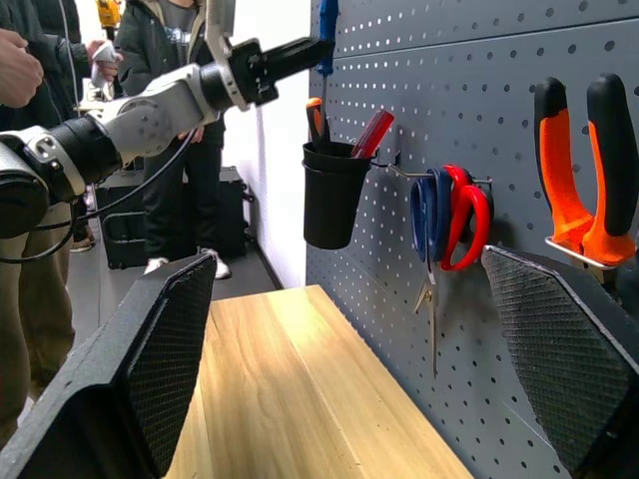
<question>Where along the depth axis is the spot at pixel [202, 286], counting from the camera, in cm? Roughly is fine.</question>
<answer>~9 centimeters</answer>
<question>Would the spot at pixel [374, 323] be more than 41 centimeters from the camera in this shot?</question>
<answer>yes</answer>
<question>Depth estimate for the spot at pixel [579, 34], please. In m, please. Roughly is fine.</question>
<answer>~0.24 meters</answer>
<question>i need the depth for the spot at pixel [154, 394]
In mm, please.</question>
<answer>~66 millimeters</answer>
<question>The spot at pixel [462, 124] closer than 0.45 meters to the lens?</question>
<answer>yes</answer>
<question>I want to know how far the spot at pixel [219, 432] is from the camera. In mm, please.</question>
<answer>~427 millimeters</answer>
